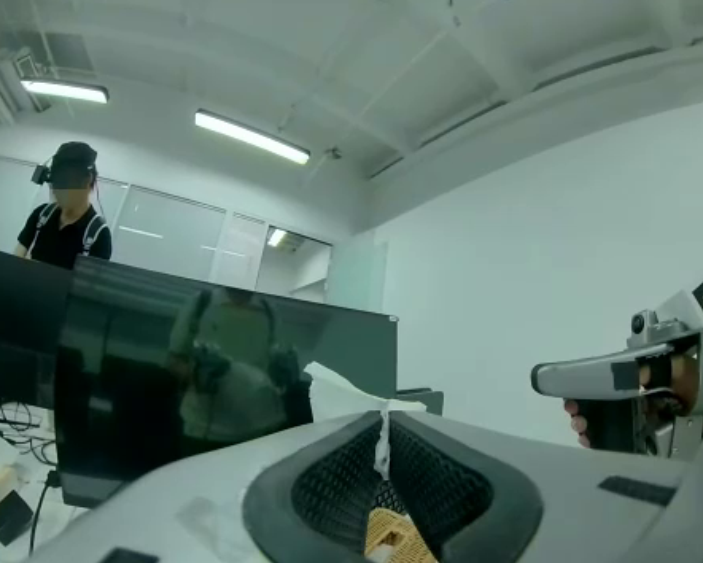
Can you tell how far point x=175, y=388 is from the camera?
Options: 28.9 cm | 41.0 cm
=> 28.9 cm
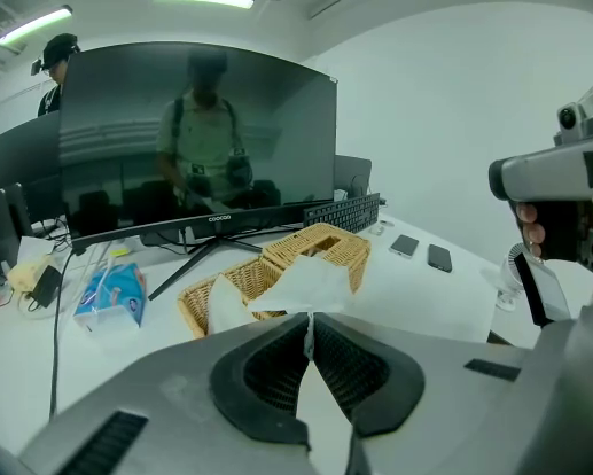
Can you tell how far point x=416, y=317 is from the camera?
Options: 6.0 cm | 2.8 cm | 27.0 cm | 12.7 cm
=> 27.0 cm
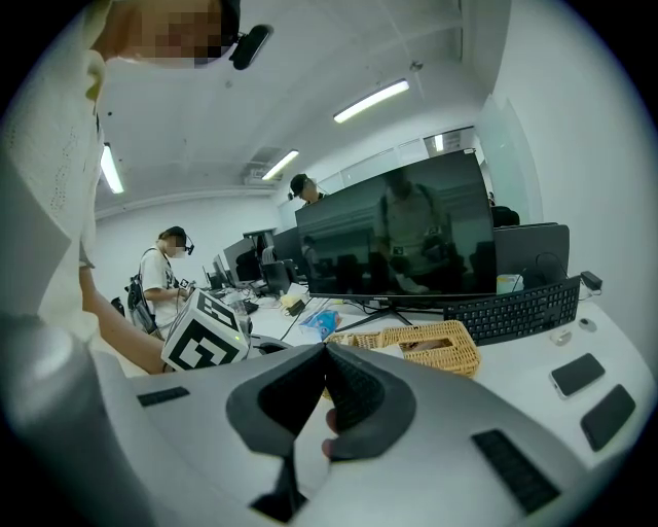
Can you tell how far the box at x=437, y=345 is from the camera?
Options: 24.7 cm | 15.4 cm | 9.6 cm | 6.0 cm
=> 24.7 cm
